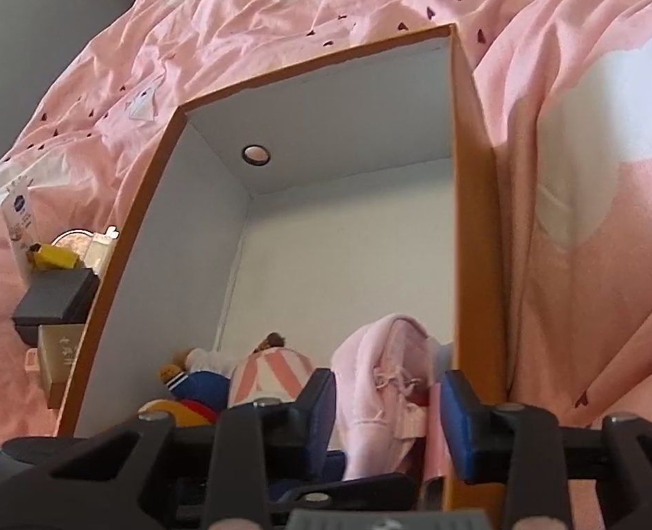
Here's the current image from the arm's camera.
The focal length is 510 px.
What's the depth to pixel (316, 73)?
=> Roughly 34.1 cm from the viewpoint.
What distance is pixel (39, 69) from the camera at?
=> About 167.4 cm from the camera.
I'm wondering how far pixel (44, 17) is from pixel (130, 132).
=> I get 161.3 cm.
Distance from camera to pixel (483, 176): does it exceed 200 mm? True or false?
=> True.
